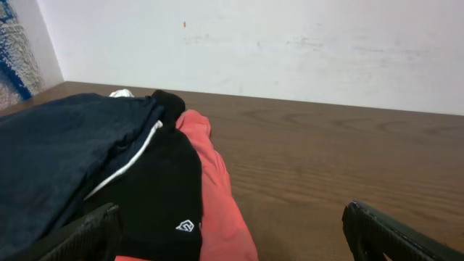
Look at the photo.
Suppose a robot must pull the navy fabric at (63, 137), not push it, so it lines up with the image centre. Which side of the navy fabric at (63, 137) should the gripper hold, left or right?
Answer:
right
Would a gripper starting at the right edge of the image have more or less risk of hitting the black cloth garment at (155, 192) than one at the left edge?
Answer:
less
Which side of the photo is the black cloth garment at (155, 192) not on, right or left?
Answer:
right
